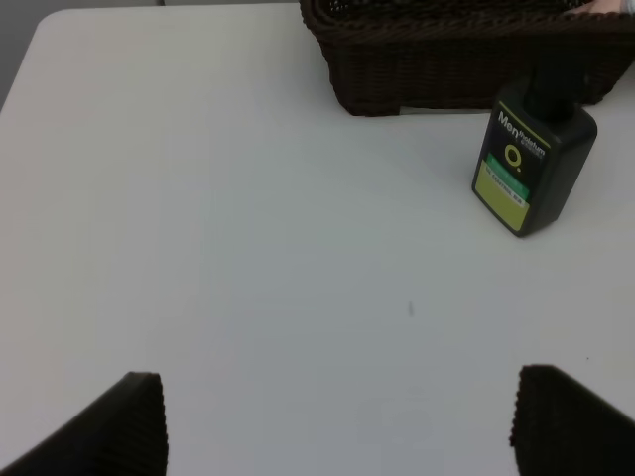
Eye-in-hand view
With the gripper at the image centre, which of its sides is less likely to bump the dark green bottle at 541,134, right or left?
=> Left
Would taping a card over the right half of the image leave the dark green bottle at 541,134 mostly uncovered?
=> No
